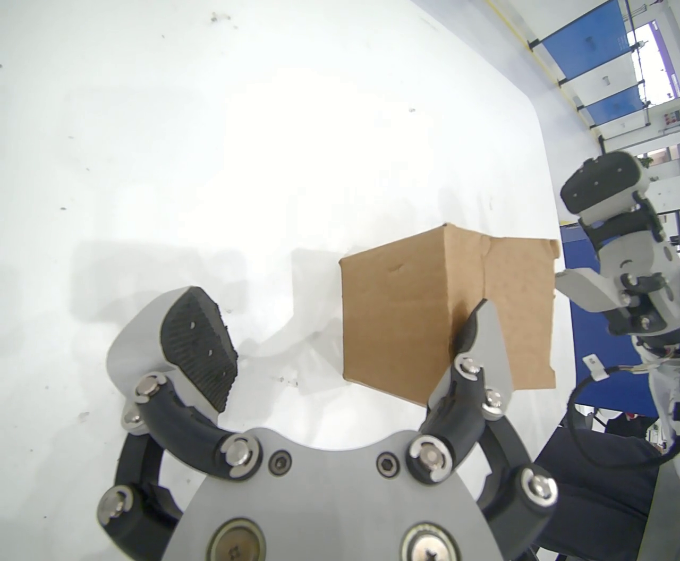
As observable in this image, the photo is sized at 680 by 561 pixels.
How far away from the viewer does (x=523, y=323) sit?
0.12 meters

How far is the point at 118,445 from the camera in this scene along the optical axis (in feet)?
0.34

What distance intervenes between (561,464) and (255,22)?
1.19 m

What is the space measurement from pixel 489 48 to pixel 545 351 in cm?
308.3

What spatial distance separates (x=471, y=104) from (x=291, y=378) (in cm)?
38.2

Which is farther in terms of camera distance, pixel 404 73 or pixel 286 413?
pixel 404 73

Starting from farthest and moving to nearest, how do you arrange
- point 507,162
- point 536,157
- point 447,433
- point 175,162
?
point 536,157 > point 507,162 > point 175,162 > point 447,433

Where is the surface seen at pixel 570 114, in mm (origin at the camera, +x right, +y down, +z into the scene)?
(3696, -2646, 3566)

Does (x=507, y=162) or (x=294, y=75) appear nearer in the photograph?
(x=294, y=75)

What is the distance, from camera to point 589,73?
10.361 ft

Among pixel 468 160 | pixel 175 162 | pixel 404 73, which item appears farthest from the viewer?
pixel 468 160

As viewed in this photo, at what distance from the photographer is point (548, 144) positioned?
2.65m

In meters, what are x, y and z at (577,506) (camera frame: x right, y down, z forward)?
(0.667, 0.594, 0.594)

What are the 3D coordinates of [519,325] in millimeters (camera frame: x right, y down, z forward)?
(91, 19, 120)

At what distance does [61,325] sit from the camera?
0.10m

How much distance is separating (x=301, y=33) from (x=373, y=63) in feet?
0.23

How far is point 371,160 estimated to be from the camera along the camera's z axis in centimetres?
20.0

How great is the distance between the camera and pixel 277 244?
15.1 centimetres

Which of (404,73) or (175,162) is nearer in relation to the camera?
(175,162)

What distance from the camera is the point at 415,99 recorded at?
24.1cm

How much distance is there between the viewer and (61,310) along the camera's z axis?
9.6 centimetres

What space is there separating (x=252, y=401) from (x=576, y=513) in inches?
39.06

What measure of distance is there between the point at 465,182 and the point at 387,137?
0.405 ft
